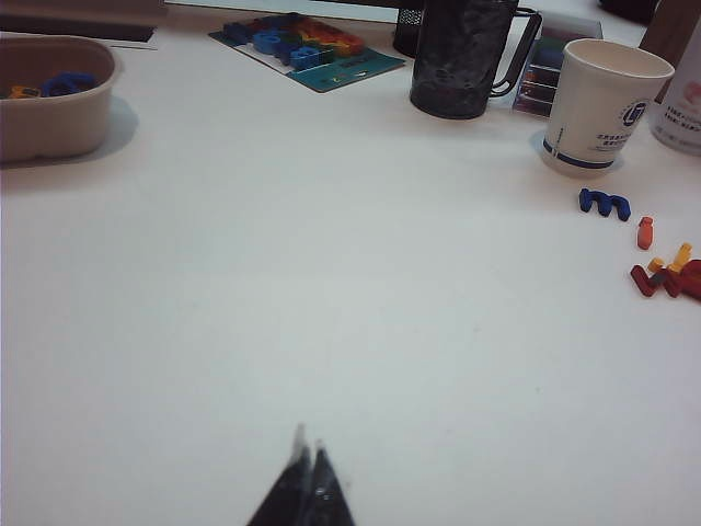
If you measured from the camera, would the surface at (596, 89) or the surface at (412, 453) be closer? -> The surface at (412, 453).
Next, the distance between the surface at (412, 453) and the surface at (38, 484). Write numbers in words. -> Fourteen centimetres.
The surface at (38, 484) — depth? Write numbers in words. -> Eighteen centimetres.
Give an estimate of the distance between the surface at (176, 349) and the surface at (15, 195). Write numbers in words. -> Sixteen centimetres.
Can you tell how far the surface at (91, 195) is from the camera? Write numbers in words. -> Thirty-one centimetres.
how far between the surface at (596, 89) and the surface at (646, 267)
Write numbers in words. -> Thirteen centimetres.
